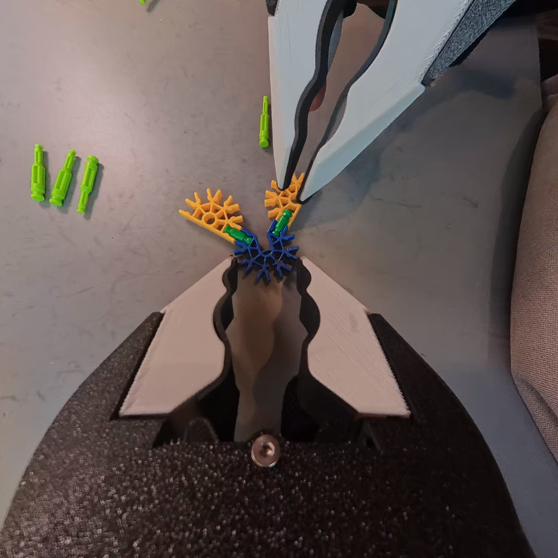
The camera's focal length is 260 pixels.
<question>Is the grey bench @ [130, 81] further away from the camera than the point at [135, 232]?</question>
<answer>Yes</answer>
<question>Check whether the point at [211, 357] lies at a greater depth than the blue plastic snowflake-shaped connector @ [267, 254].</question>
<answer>No</answer>
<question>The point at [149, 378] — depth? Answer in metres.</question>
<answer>0.069 metres</answer>
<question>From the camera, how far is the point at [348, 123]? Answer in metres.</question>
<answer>0.110 metres</answer>
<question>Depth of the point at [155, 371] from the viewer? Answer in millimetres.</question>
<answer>70 millimetres</answer>
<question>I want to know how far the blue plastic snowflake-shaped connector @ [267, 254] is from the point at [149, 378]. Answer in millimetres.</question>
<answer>100 millimetres</answer>
